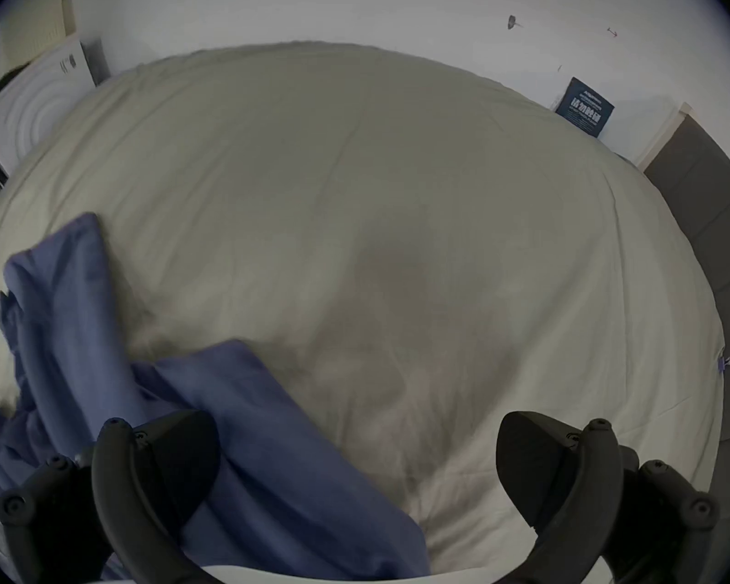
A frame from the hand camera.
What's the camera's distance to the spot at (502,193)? Around 7.8 inches.
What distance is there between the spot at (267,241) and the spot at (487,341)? Around 5.5 inches.
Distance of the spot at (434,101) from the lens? Around 11.0 inches.
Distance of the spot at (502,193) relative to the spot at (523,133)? Around 7.6 inches.
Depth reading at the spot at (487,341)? Around 5.3 inches.
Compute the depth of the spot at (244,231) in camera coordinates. Around 5.8 inches.
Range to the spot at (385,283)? Around 5.7 inches.
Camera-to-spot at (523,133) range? Around 11.1 inches.
